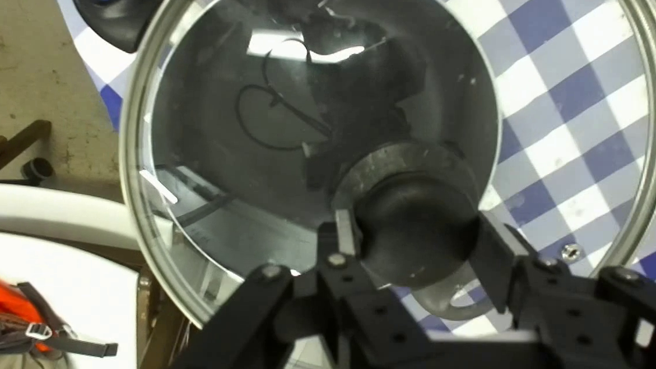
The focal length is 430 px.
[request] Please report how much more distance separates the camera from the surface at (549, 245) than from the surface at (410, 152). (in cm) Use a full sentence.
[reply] Subtracting the depth of the surface at (410, 152) from that of the surface at (549, 245) gives 29.1 cm.
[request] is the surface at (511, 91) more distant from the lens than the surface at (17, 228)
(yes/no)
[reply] No.
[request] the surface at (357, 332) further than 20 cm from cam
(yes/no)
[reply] No.
